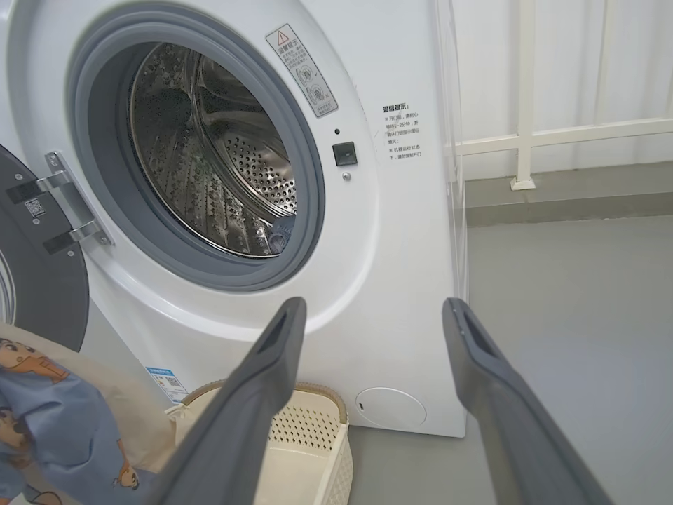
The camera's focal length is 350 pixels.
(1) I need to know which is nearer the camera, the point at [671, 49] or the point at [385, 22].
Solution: the point at [385, 22]
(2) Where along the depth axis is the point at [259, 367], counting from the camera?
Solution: 0.072 m
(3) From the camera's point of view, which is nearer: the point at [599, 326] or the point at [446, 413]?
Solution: the point at [446, 413]
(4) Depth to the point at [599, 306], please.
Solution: 0.666 m
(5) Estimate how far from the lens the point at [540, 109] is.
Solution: 0.951 m
